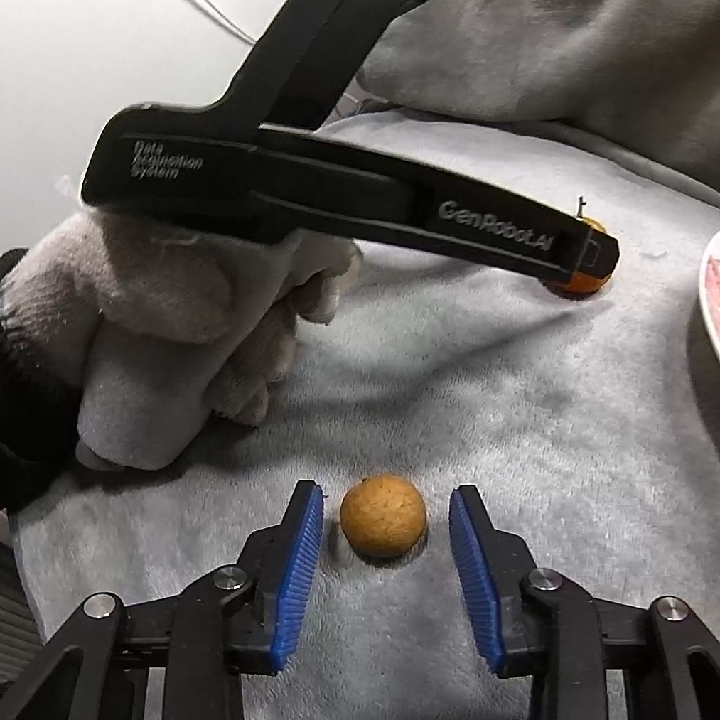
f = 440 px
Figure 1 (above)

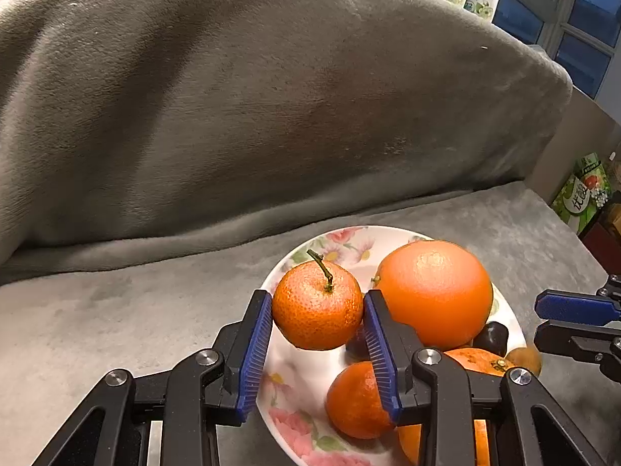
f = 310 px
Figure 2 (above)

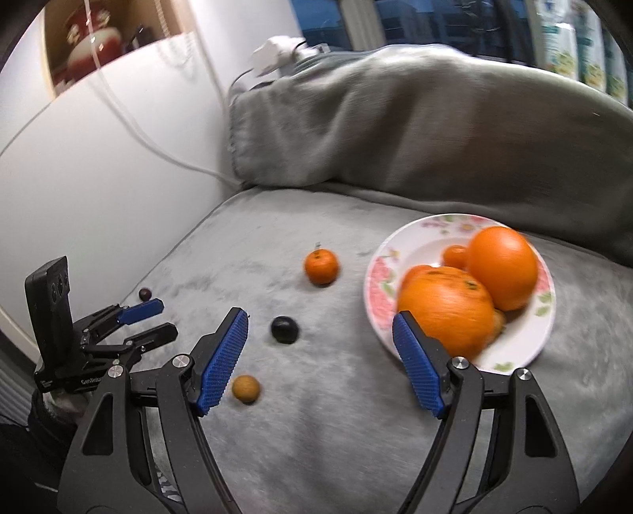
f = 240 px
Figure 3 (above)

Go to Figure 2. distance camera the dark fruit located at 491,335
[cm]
15.7 centimetres
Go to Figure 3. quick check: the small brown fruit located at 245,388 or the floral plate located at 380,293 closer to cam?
the small brown fruit
